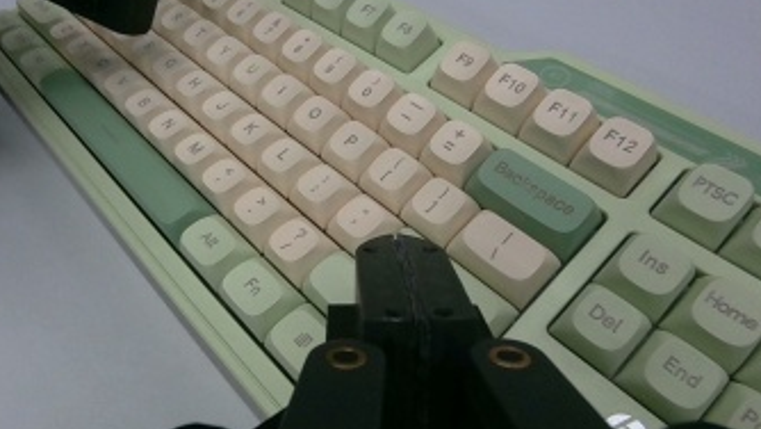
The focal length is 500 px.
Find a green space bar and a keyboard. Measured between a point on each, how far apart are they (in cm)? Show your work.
Green space bar: pixel (174, 204), depth ≈ 16.7 cm
Keyboard: pixel (304, 124), depth ≈ 17.4 cm
Gap across the image ≈ 5.2 cm
Depth gap = 17.4 - 16.7 = 0.7 cm
Distance = √(gap across the image² + depth gap²) = √(5.2² + 0.7²) = 5.2 cm
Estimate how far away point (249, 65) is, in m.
0.19
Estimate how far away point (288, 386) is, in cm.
13.3
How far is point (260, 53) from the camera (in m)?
0.20
